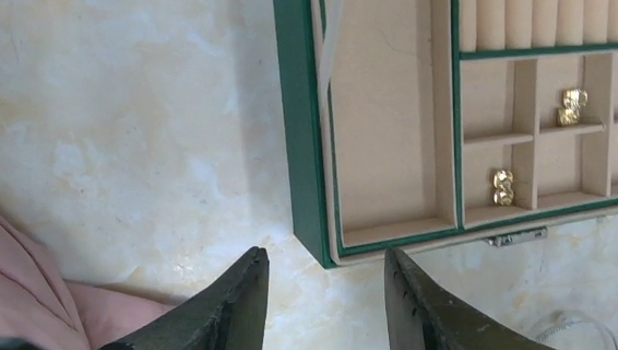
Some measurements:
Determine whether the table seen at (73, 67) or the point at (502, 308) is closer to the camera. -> the table seen at (73, 67)
